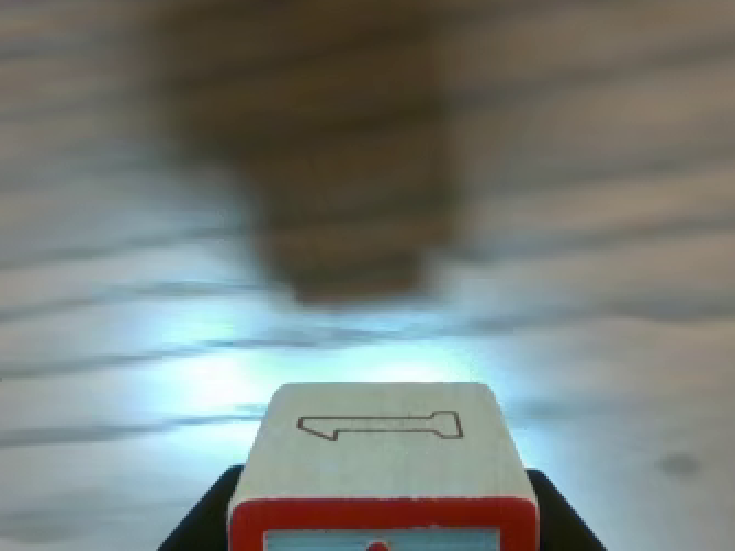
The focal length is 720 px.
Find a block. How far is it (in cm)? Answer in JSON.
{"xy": [385, 508], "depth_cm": 6.9}
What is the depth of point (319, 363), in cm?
12.7
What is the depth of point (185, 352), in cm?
12.4
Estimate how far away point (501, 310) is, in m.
0.125
